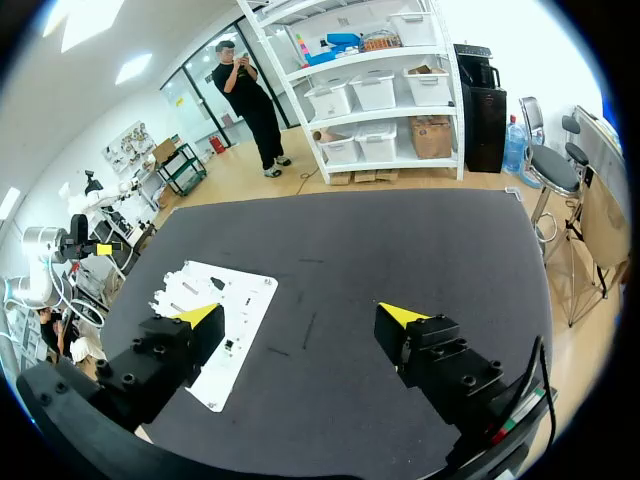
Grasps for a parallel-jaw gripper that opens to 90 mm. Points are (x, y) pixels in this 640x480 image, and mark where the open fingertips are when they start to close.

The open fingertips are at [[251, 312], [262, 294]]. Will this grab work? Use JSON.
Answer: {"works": false, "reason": "too_narrow"}

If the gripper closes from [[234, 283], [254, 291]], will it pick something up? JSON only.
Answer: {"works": false, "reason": "misses"}

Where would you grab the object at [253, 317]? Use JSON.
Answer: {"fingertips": [[241, 304], [270, 313]]}

